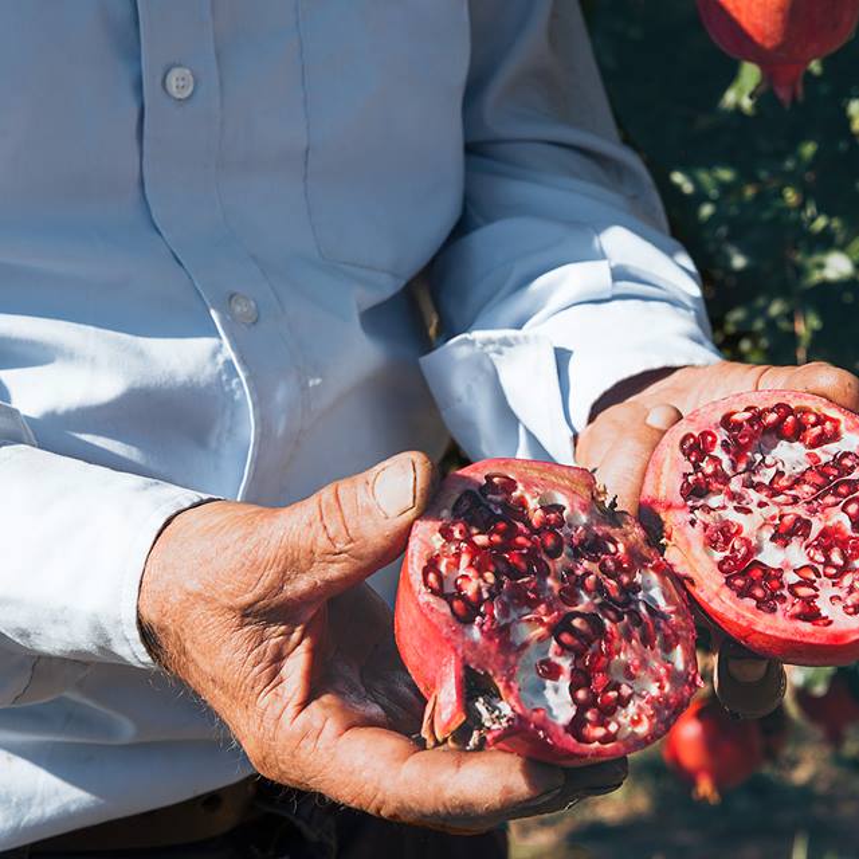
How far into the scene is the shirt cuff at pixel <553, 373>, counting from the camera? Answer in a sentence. It's about 0.84m away.
